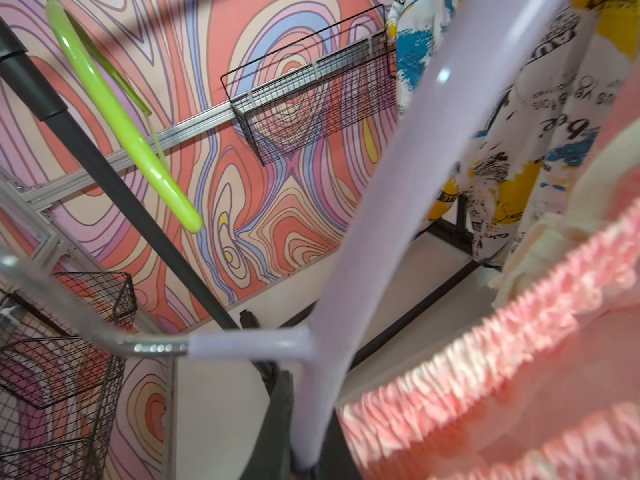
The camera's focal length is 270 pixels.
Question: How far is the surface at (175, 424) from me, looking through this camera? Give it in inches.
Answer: 22

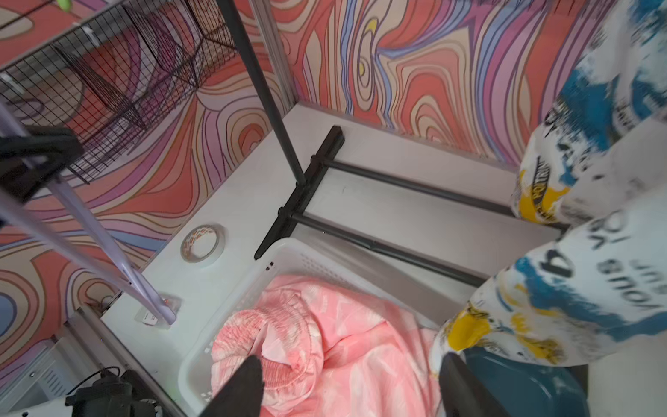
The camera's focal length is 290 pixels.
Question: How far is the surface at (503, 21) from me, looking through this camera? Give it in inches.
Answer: 19

